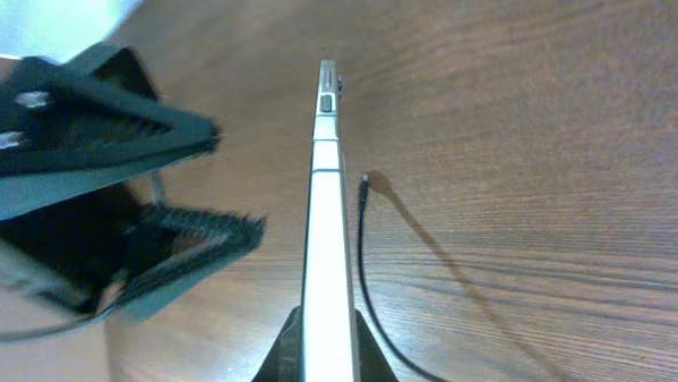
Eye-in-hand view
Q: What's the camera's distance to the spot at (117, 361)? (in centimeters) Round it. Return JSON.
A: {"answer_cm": 74}
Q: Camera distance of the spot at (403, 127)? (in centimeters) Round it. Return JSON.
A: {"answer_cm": 29}
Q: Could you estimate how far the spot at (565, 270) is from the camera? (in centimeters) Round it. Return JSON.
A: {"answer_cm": 23}
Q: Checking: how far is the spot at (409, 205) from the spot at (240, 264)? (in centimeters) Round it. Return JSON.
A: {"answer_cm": 24}
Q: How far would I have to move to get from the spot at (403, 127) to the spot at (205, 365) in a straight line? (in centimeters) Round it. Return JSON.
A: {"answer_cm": 44}
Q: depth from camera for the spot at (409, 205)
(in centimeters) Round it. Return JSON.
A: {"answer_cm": 29}
